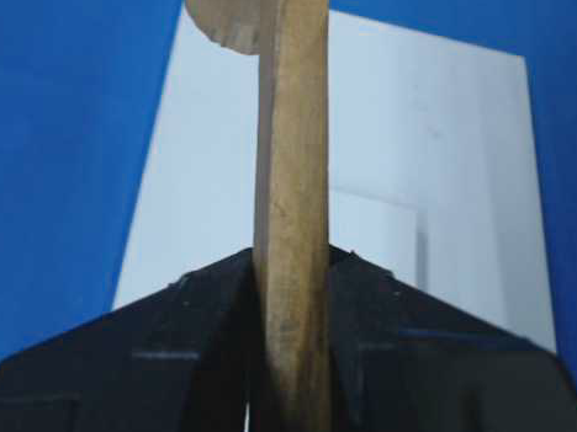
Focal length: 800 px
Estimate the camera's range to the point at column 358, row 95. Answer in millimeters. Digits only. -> 462
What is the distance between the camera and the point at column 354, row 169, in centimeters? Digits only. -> 43.3
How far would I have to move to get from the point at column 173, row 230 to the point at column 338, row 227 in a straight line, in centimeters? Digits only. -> 8.1
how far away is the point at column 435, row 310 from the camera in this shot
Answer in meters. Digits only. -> 0.103
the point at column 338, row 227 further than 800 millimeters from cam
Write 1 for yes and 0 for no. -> 0
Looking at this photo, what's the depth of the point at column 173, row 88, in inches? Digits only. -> 17.2
